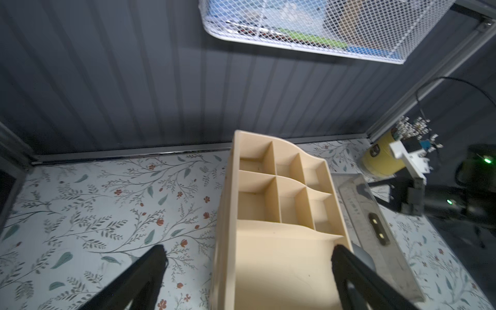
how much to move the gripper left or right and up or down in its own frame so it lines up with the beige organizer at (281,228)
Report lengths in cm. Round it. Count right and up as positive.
4, -6
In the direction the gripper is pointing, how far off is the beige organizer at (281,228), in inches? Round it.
3
